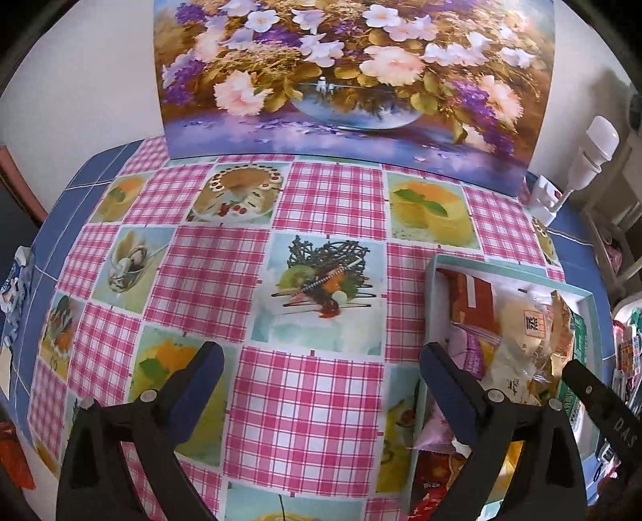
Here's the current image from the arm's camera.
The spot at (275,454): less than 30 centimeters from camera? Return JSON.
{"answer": true}
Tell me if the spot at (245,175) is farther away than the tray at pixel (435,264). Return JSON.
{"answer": true}
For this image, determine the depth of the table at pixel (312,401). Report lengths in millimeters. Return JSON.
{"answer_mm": 182}
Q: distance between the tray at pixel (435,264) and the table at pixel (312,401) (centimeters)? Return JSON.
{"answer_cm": 15.8}
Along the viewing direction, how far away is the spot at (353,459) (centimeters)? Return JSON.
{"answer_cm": 15.7}
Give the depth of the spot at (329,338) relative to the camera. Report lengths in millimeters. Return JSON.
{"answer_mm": 208}
